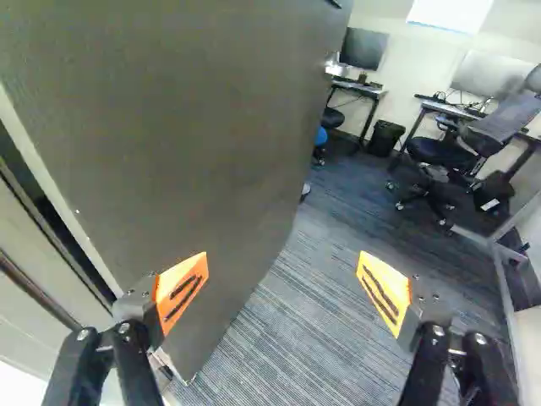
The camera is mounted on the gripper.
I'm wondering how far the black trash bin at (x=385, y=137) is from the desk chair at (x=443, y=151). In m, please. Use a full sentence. The distance separating the desk chair at (x=443, y=151) and the black trash bin at (x=385, y=137) is roughly 1.14 m.
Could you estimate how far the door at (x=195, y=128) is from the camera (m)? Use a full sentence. The camera is separated from the door at (x=195, y=128) by 0.29 m.
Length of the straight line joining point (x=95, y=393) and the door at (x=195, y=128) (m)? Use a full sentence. Point (x=95, y=393) and the door at (x=195, y=128) sit about 0.29 m from each other.
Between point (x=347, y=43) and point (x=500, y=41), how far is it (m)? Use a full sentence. As the crow flies, point (x=500, y=41) to point (x=347, y=43) is 1.49 m.
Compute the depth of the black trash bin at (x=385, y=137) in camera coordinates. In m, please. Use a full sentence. From where the picture was taken, the black trash bin at (x=385, y=137) is about 2.62 m away.
